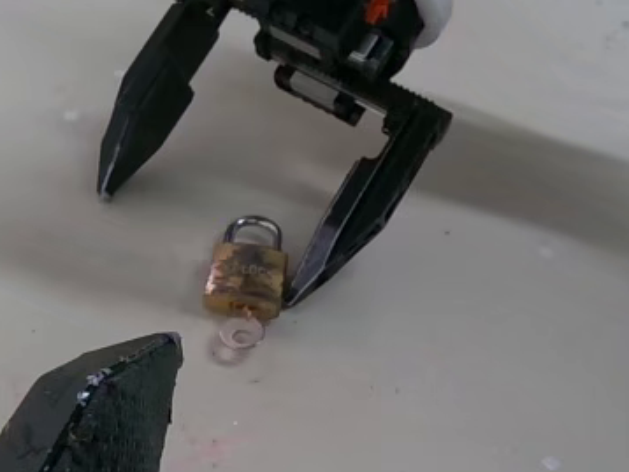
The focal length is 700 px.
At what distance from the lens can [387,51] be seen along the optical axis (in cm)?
22.0

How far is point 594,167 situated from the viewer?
0.323 meters

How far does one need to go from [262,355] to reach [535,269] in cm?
11.2

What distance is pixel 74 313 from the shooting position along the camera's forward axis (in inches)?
8.08

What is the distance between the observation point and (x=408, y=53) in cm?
23.5

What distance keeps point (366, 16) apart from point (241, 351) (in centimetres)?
10.5

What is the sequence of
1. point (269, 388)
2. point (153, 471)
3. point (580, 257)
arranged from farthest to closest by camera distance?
point (580, 257) → point (269, 388) → point (153, 471)

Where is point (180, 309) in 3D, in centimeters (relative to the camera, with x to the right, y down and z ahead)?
(-4.1, 2.3, 21.3)

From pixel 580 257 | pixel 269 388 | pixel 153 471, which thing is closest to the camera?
pixel 153 471

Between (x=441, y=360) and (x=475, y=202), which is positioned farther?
(x=475, y=202)

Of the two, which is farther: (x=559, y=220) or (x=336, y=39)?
(x=559, y=220)

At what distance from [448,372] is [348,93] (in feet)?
0.321

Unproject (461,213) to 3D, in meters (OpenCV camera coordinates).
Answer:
(0.057, -0.009, 0.272)

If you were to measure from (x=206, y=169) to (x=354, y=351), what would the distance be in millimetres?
93

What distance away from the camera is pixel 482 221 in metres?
0.271

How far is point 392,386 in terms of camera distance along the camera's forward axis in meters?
0.203

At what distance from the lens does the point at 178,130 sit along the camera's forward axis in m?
0.274

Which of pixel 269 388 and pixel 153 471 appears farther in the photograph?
pixel 269 388

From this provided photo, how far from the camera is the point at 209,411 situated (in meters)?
0.187

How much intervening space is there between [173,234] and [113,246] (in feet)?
0.064

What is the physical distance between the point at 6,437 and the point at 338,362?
0.144m

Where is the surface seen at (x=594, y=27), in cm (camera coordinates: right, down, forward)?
(17.9, -13.3, 44.8)

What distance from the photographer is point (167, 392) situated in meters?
0.096
